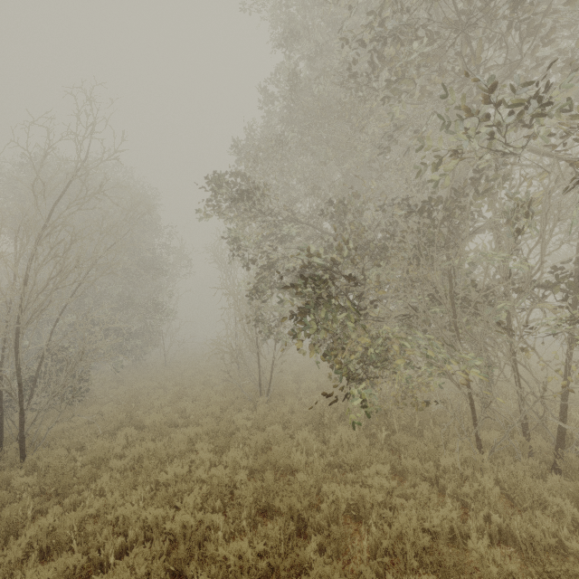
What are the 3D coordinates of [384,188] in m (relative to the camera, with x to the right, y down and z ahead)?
(4.16, -4.44, 12.73)

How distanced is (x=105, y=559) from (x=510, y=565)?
546cm

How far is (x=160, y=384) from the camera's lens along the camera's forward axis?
15531mm

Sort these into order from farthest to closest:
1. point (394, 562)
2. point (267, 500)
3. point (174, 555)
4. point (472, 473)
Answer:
point (472, 473) > point (267, 500) > point (174, 555) > point (394, 562)

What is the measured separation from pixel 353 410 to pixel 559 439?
4.97 meters

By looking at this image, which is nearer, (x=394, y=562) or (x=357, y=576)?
(x=357, y=576)

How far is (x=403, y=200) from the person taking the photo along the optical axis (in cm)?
721

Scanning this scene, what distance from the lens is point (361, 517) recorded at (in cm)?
510

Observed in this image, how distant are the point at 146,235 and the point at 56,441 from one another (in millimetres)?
17803

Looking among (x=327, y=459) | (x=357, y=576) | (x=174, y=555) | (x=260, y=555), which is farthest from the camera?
(x=327, y=459)

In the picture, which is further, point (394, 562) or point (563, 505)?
point (563, 505)

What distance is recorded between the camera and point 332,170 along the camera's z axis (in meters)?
12.0

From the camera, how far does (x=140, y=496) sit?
19.3 ft

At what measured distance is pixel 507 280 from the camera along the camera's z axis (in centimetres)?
648

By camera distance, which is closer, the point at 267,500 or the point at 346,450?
the point at 267,500

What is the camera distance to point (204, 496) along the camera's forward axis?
5633 mm

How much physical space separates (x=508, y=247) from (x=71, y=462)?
1171cm

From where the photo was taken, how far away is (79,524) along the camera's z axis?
200 inches

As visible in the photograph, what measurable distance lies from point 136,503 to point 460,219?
29.1 ft

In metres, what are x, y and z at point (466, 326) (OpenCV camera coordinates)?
(4.49, 0.93, 7.35)

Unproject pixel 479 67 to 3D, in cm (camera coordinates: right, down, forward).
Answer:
(392, -459, 598)

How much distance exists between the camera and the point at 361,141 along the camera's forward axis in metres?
9.57

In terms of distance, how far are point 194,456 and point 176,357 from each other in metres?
22.5
